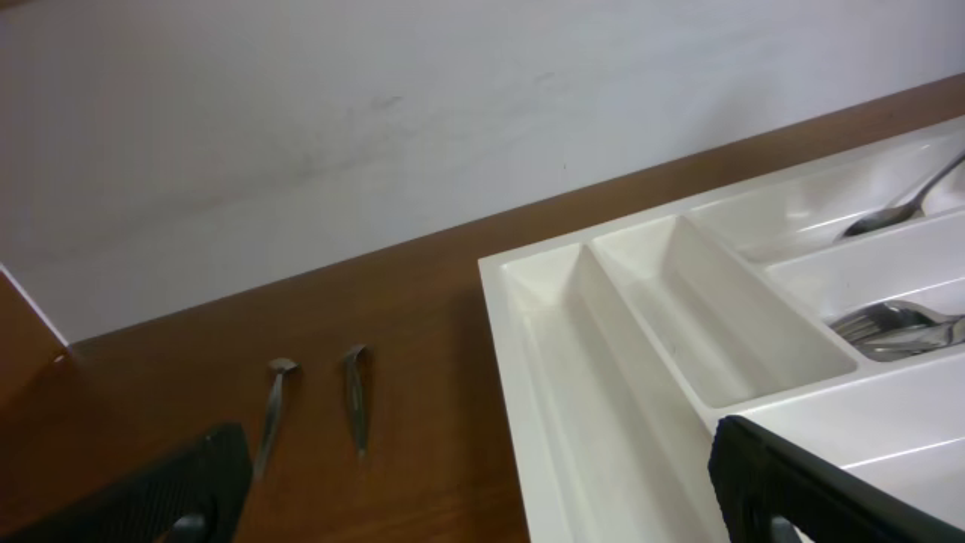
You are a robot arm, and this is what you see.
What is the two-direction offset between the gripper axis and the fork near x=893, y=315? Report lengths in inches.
9.9 inches to the right / 3.3 inches down.
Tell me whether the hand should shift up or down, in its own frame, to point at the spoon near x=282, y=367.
Down.
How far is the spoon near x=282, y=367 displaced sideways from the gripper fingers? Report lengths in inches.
7.3 inches to the left.
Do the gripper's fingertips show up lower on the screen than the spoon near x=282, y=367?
Yes.
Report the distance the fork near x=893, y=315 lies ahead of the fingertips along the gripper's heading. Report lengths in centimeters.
18.6 centimeters.
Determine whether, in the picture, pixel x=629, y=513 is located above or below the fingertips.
Below.
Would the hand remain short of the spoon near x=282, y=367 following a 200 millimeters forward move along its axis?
Yes.
